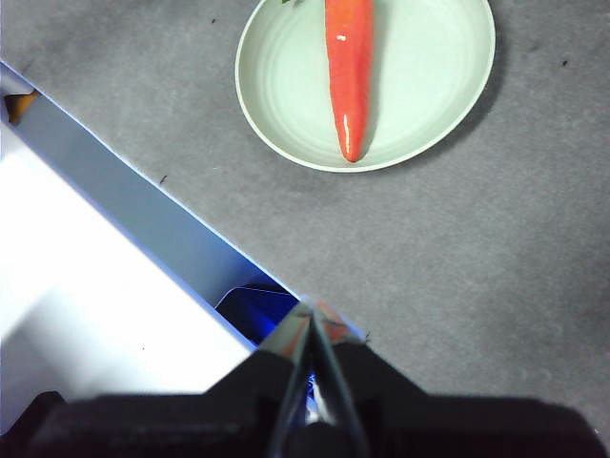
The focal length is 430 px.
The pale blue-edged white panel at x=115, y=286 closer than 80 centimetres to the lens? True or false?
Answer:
True.
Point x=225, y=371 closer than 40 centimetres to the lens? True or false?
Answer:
True.
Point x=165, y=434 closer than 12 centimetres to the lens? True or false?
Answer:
True.
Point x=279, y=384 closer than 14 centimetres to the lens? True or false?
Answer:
True.
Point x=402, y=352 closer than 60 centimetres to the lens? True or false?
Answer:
True.
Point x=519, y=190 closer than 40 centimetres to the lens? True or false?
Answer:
True.
